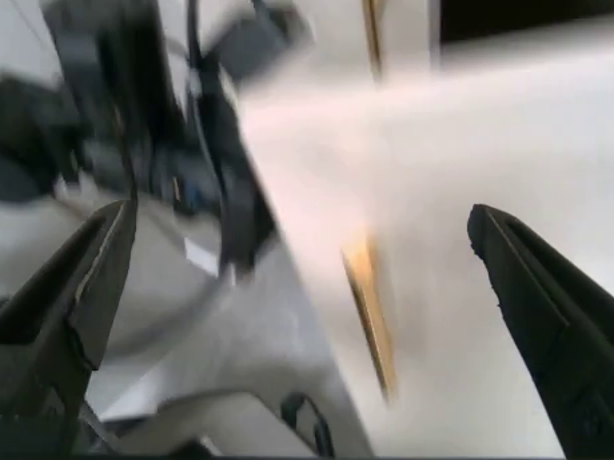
> Depth of the spot at pixel [330, 438] from the viewer? Use centimetres. Tell me briefly.
79.0cm.
> So how far away from us is the spot at pixel [186, 346] in this picture? Use centimetres. Tell me briefly.
It's about 98.1cm away.
> Range to the spot at pixel [222, 398]? Use centimetres. Tell me briefly.
Close to 87.5cm.
> The spot at pixel [434, 22] to the spot at pixel [330, 438], how far? Use centimetres. Tell me briefly.
Looks like 69.1cm.
> depth of the spot at pixel [434, 22]
Use centimetres. Tell me briefly.
Looks like 37.3cm.
